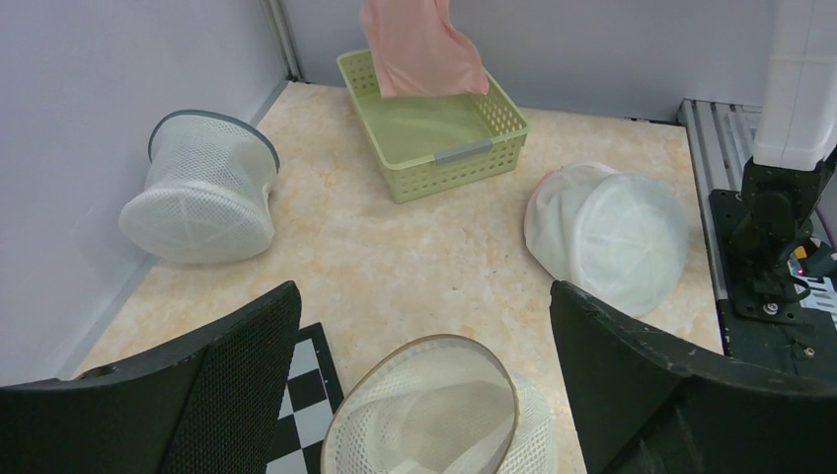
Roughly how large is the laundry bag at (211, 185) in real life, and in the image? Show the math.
Real size ≈ 18.6 cm
Opposite edges: (182, 262), (237, 120)
Size in the image = √((237 − 182)² + (262 − 120)²) = 152 px
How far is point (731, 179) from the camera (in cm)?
61.1
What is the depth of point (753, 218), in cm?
46.8
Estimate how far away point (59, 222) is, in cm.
46.7
